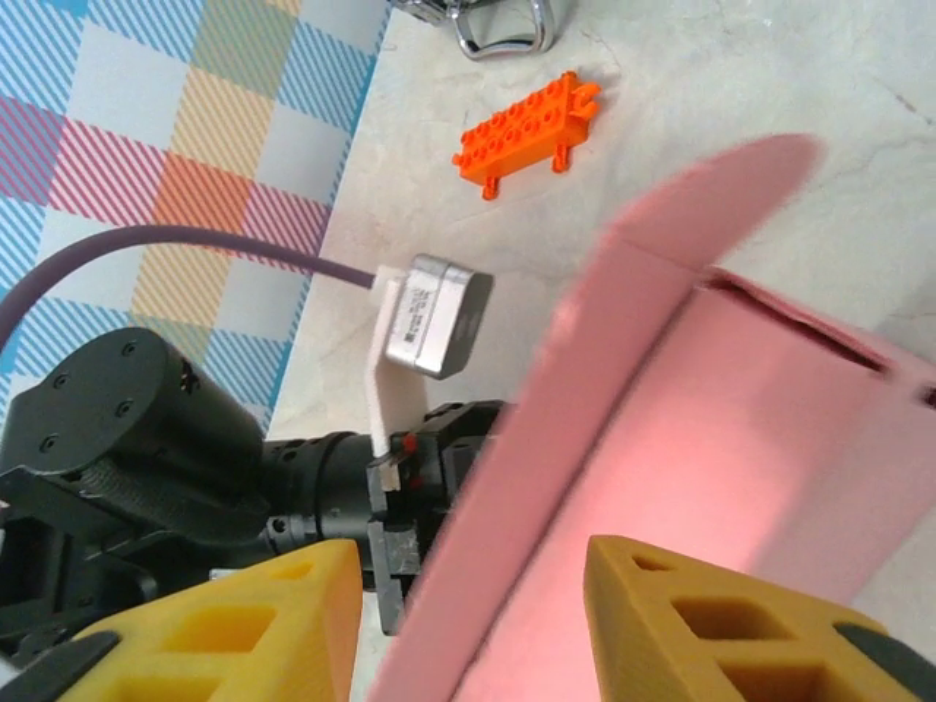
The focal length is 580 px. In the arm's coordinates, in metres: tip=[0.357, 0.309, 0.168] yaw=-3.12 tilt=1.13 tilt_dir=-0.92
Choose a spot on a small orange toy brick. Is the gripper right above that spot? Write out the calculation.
Small orange toy brick: at (544, 125)
Where the gripper would land: (850, 566)
Gap right in the image ~ -0.091 m
Gap up in the image ~ 0.228 m
Image right, in the arm's axes = (cos(yaw), sin(yaw)) = (cos(-3.12), sin(-3.12)) = (-1.000, -0.022)
Image up, in the arm's axes = (-sin(yaw), cos(yaw)) = (0.022, -1.000)
Move = gap right * image right + gap up * image up = -0.091 * (-1.000, -0.022) + 0.228 * (0.022, -1.000) = (0.096, -0.226) m
Goal = tip + move = (0.357, 0.309) + (0.096, -0.226) = (0.453, 0.083) m
Distance to move = sqrt(0.096**2 + (-0.226)**2) = 0.246 m
Lined up (within 0.02 m)? 0.246 >= 0.02, so no
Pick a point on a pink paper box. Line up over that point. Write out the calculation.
Pink paper box: at (707, 420)
Where the gripper would land: (850, 566)
Gap right in the image ~ 0.012 m (measured parallel to the ground, though from here the point appears left of the landing spot)
Gap up in the image ~ 0.031 m
Image right, in the arm's axes = (cos(yaw), sin(yaw)) = (cos(-3.12), sin(-3.12)) = (-1.000, -0.022)
Image up, in the arm's axes = (-sin(yaw), cos(yaw)) = (0.022, -1.000)
Move = gap right * image right + gap up * image up = 0.012 * (-1.000, -0.022) + 0.031 * (0.022, -1.000) = (-0.011, -0.031) m
Goal = tip + move = (0.357, 0.309) + (-0.011, -0.031) = (0.346, 0.278) m
Distance to move = sqrt((-0.011)**2 + (-0.031)**2) = 0.033 m
Already lined up (within 0.02 m)? 0.033 >= 0.02, so no
